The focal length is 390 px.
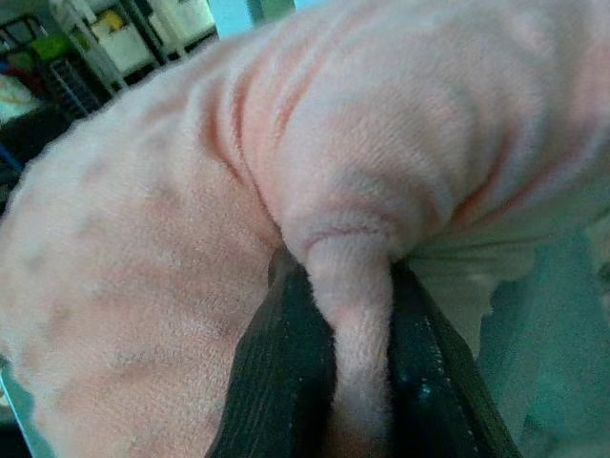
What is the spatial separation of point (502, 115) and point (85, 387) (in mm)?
115

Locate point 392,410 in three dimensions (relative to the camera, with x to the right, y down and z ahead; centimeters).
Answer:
(1.3, 2.9, 6.1)

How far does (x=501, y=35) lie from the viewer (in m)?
0.083

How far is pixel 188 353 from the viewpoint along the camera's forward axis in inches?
3.58

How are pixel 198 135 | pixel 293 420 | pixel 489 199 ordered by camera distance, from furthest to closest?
pixel 198 135
pixel 489 199
pixel 293 420

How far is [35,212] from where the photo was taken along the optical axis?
0.125 metres

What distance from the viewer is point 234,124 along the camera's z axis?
107mm

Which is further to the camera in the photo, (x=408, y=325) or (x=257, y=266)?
(x=257, y=266)

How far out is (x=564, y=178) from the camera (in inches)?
3.70

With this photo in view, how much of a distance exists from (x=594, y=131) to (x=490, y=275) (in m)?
0.045

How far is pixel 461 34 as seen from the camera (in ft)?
0.270

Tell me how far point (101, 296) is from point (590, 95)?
0.421ft

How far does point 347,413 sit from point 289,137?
5.8 centimetres

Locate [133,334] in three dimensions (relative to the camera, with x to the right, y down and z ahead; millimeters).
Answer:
(-42, 26, 94)

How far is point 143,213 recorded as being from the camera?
10.5 cm

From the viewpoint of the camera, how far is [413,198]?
2.77 inches

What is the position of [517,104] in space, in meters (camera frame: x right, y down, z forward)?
(0.044, -0.025, 0.080)

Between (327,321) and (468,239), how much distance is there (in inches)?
2.03

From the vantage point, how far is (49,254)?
4.50 inches

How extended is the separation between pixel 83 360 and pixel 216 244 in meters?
0.044

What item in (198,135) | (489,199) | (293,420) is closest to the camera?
(293,420)

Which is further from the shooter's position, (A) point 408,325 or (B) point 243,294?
(B) point 243,294

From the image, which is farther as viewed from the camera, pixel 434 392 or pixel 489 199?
pixel 489 199
